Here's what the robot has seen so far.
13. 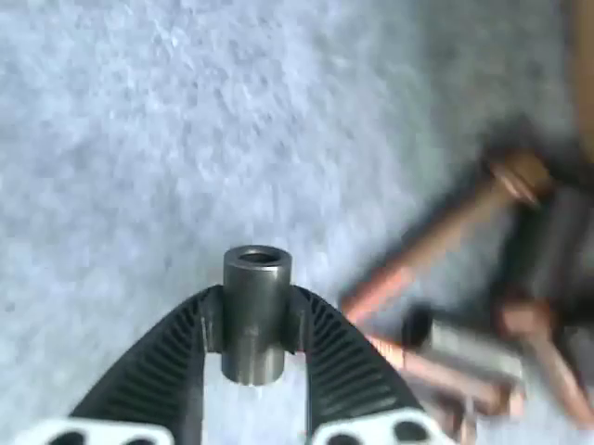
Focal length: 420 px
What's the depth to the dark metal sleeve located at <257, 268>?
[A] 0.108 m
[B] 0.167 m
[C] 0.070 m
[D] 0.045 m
A
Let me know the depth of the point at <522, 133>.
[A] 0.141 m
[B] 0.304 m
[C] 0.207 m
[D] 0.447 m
A
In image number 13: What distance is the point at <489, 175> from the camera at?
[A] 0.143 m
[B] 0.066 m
A
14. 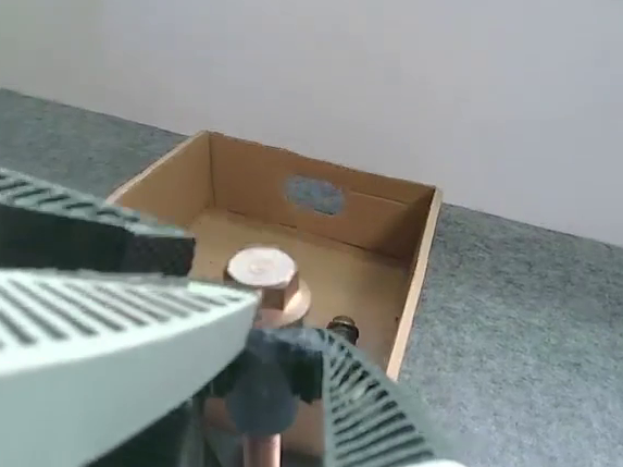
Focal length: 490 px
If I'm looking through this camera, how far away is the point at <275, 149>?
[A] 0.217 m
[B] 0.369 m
B
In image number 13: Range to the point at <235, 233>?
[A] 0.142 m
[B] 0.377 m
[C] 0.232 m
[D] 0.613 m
A
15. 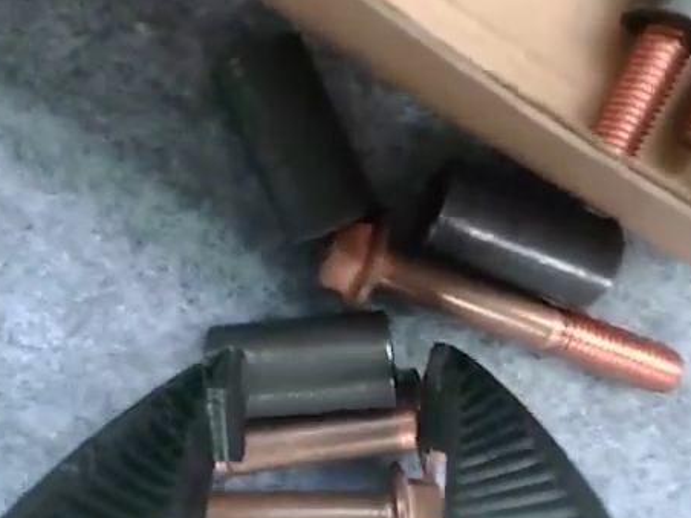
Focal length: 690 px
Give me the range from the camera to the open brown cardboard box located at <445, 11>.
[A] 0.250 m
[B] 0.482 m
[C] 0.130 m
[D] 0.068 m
C
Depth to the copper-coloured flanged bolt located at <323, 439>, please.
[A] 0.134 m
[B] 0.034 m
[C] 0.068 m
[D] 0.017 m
A
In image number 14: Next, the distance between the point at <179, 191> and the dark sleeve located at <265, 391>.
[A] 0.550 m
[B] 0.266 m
B
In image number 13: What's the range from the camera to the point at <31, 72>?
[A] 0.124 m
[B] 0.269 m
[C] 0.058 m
A
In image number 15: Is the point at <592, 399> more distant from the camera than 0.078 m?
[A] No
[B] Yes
B
